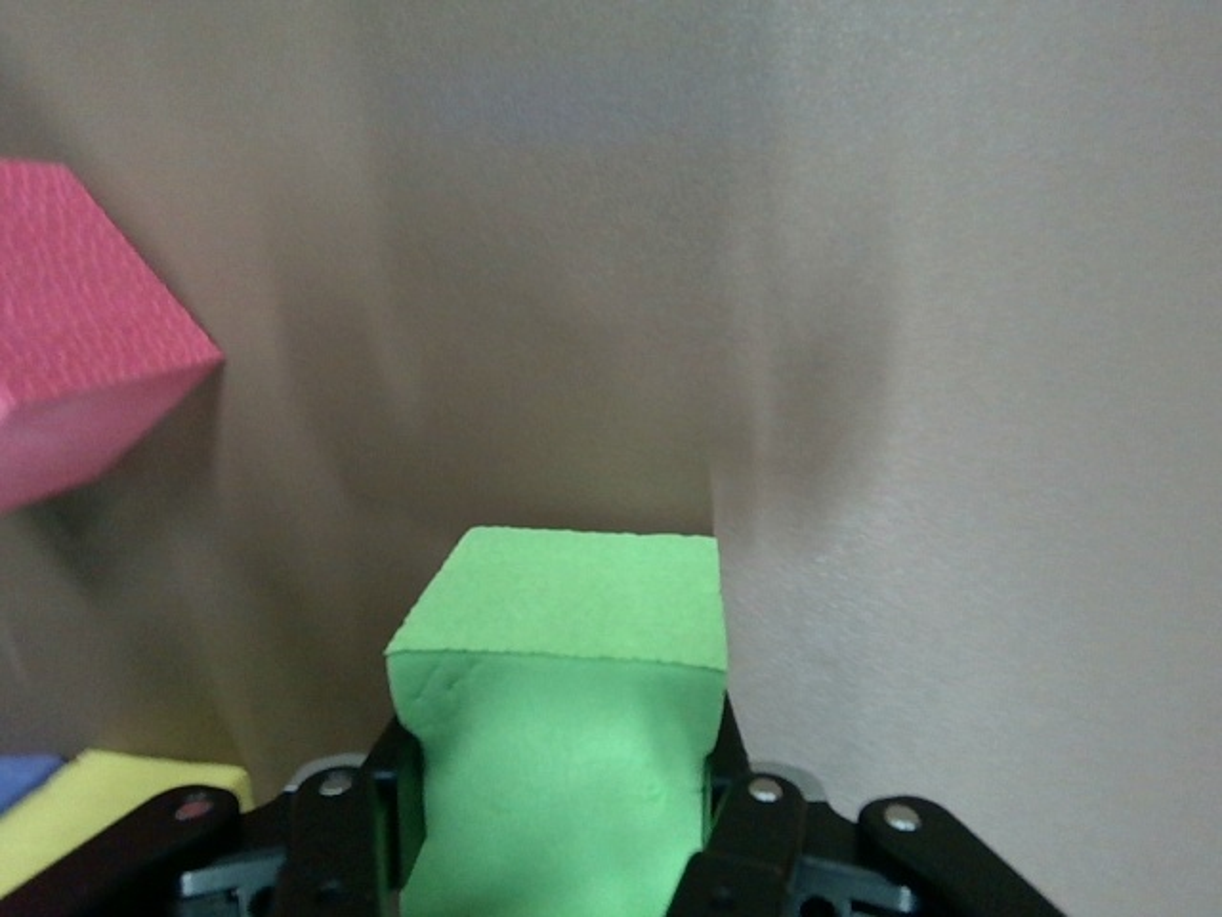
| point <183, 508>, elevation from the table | 0.00 m |
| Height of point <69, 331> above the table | 0.04 m |
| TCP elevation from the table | 0.04 m |
